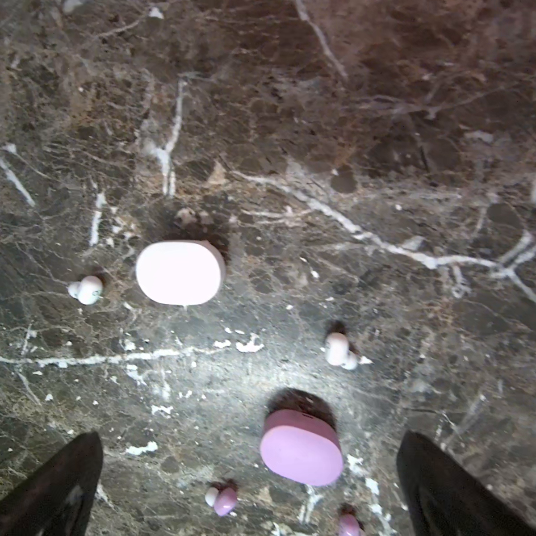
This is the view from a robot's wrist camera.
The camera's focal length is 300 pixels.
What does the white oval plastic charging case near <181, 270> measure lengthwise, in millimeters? about 61mm
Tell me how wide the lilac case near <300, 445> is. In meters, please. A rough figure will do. about 0.06m
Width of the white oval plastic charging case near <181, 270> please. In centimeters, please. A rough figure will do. about 4cm
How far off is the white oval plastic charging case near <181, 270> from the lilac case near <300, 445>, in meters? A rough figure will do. about 0.14m
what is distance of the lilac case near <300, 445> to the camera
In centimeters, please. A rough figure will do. about 21cm
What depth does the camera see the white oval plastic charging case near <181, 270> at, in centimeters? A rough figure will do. about 20cm
